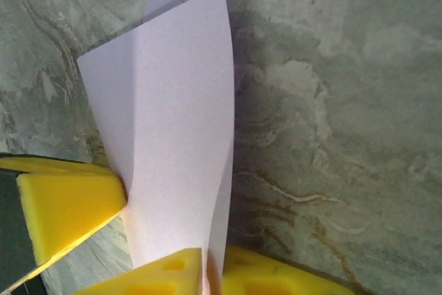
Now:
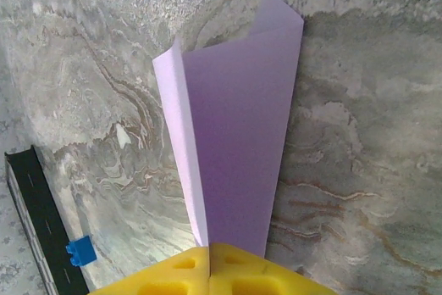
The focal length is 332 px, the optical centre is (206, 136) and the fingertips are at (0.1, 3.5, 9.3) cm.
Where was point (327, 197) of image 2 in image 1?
[275, 195]
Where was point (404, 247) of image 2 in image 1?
[370, 276]
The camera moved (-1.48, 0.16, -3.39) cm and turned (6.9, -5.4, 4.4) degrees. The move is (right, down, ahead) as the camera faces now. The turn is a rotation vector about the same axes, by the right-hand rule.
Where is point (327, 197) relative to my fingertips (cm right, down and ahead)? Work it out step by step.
Match in image 1: (275, 195)
Lens distortion: small
Corrected for the turn = (275, 195) rotated by (-6.9, 5.4, -4.4) degrees = (317, 232)
Shift in y = 232 - 197 = 35 px
Pixels from centre = 232 - 136 = 96 px
Depth = (focal length * move down - pixels from centre * move ahead) / shift = (332 * 0.16 - 96 * (-3.39)) / 35 = (53.12 - (-325.44)) / 35 = 378.56 / 35 = 10.8 cm
Right of the camera = (x - centre x) * depth / focal length = (327 - 206) * 10.8 / 332 = 3.9 cm
Down from the camera = (y - centre y) * depth / focal length = (197 - 136) * 10.8 / 332 = 2.0 cm
Offset = (right, down, depth) - fingertips = (3.9, 2.0, 10.8) - (0.1, 3.5, 9.3) = (3.8, -1.5, 1.5) cm
Between the fingers? no
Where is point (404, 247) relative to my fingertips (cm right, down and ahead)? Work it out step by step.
Match in image 1: (370, 276)
Lens distortion: small
Corrected for the turn = (370, 276) rotated by (-6.9, 5.4, -4.4) degrees = (436, 319)
Shift in y = 319 - 247 = 72 px
Pixels from centre = 319 - 136 = 183 px
Depth = (focal length * move down - pixels from centre * move ahead) / shift = (332 * 0.16 - 183 * (-3.39)) / 72 = (53.12 - (-620.37)) / 72 = 673.49 / 72 = 9.4 cm
Right of the camera = (x - centre x) * depth / focal length = (404 - 206) * 9.4 / 332 = 5.6 cm
Down from the camera = (y - centre y) * depth / focal length = (247 - 136) * 9.4 / 332 = 3.1 cm
Offset = (right, down, depth) - fingertips = (5.6, 3.1, 9.4) - (0.1, 3.5, 9.3) = (5.5, -0.4, 0.1) cm
Between the fingers? no
